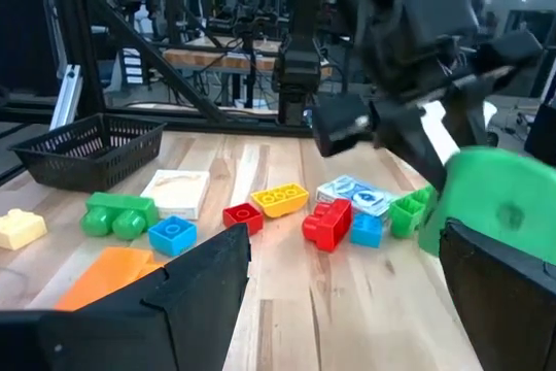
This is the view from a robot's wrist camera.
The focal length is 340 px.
> In the left-right direction, how far is the yellow brick at (x=19, y=227) from the fingers?
I'd say 0.292 metres to the left.
> What distance is the yellow brick at (x=19, y=227) from the camera at?
I'd say 0.310 metres.
